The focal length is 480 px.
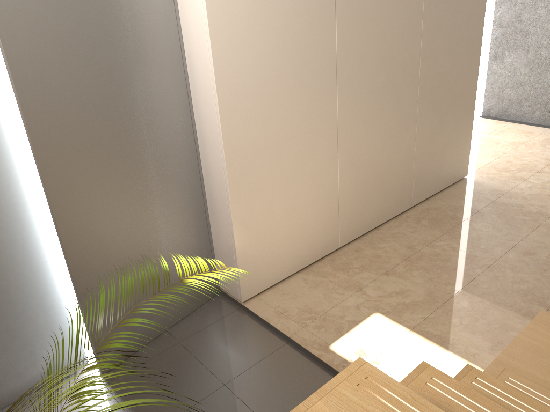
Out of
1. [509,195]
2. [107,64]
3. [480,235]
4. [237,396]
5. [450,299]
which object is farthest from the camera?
[509,195]

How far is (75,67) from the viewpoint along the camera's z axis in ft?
6.04

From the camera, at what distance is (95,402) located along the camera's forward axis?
83.9 inches

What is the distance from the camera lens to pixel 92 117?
6.37ft

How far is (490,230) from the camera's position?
3183mm

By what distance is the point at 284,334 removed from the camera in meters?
2.41

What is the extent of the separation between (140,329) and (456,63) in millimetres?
2751

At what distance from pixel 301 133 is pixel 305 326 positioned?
1.02 m

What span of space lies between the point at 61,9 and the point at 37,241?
3.10ft

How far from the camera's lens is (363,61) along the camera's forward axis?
2.74 m

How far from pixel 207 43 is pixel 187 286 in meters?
1.27

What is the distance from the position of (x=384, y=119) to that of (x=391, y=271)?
960 millimetres

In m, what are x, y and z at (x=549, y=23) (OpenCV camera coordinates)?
(2.75, -1.83, 4.77)

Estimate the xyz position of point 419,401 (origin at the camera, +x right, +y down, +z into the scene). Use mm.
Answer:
(265, 360, 876)

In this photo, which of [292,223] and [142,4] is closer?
[142,4]

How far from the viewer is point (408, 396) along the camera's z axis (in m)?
0.89

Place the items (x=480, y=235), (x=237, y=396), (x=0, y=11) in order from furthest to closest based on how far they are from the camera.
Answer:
(x=480, y=235) → (x=237, y=396) → (x=0, y=11)

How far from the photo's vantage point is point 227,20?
6.82 feet

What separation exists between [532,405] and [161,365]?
5.35 feet

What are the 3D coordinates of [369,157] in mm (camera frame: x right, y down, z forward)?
(605, -307, 3040)

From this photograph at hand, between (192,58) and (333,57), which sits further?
(333,57)

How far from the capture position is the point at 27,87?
172 centimetres

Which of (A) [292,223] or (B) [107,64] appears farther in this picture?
(A) [292,223]
